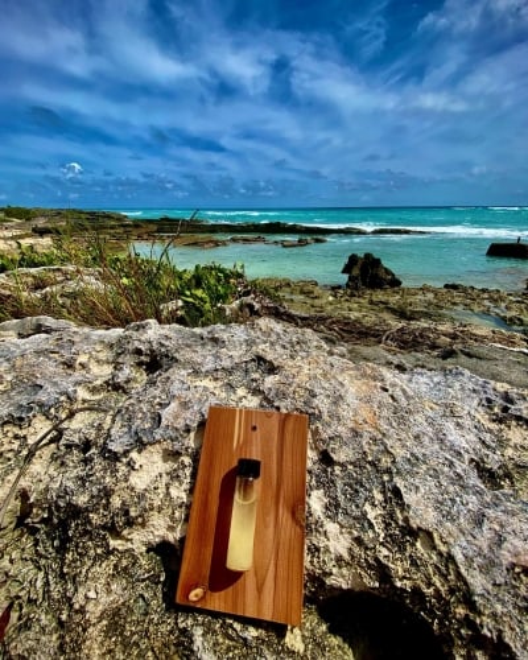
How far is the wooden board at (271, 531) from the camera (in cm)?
26.8
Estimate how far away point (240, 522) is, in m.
0.253
